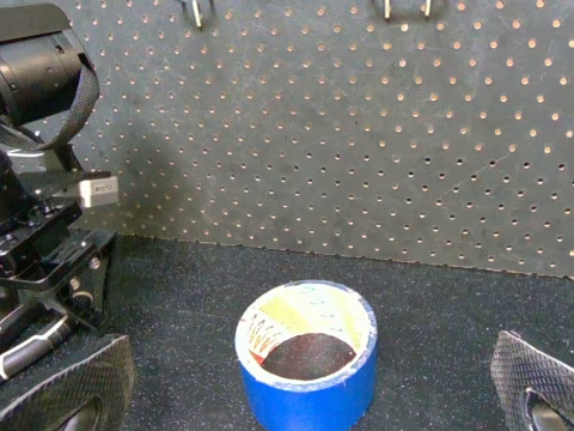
> Along the viewing direction, how far away is the surface at (287, 74)?
32.8 cm or so.
> Along the viewing direction, how far away is the blue tape roll at (306, 395)?
20.9 cm or so.
> Along the viewing direction, how far away is the small white tag at (98, 189)?
34.5 cm or so.
> Along the viewing direction, how far away is the surface at (347, 36)?
30.1 cm or so.
> Along the viewing direction, how far away is the surface at (444, 125)?
30.7 cm or so.
> Along the viewing direction, how far away is the surface at (229, 231)?
41.8 cm or so.
